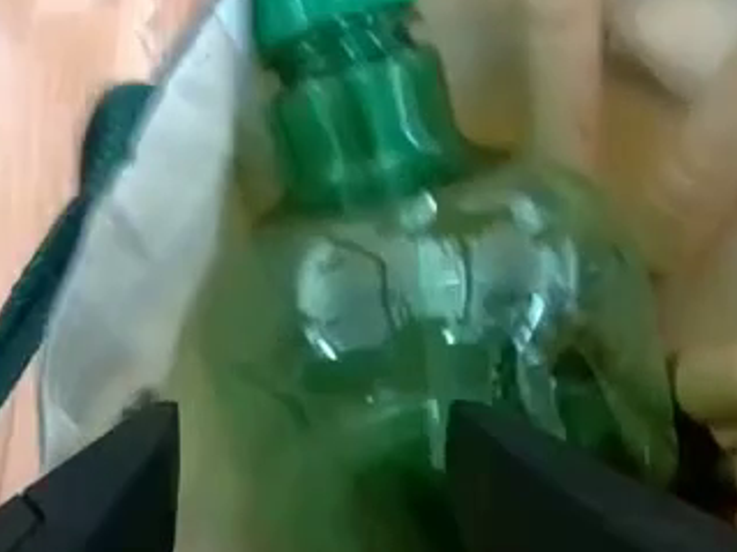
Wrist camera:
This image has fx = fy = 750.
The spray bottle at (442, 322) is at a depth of 5 inches.
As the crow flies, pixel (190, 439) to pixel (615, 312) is 3 inches.
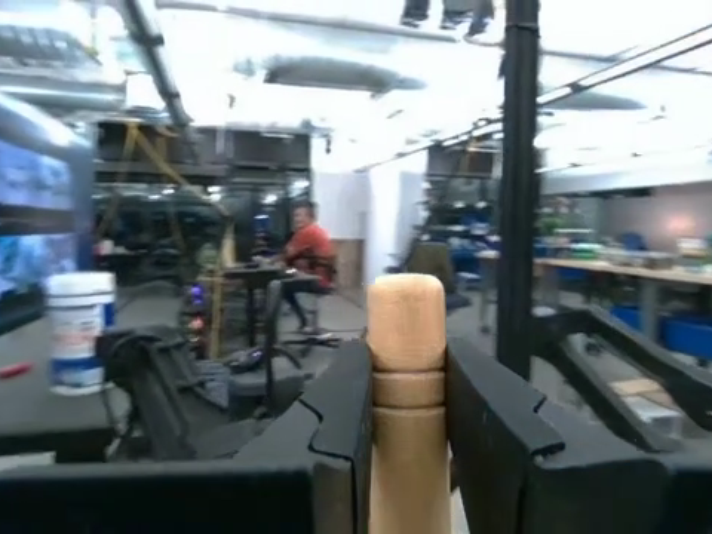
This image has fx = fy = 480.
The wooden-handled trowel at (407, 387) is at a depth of 4 inches.
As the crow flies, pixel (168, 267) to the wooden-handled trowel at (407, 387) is 204 inches.
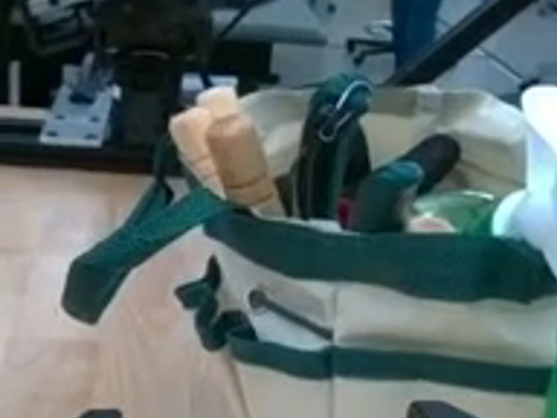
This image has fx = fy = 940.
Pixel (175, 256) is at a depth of 24 inches.
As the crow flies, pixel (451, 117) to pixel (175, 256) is 10 inches.
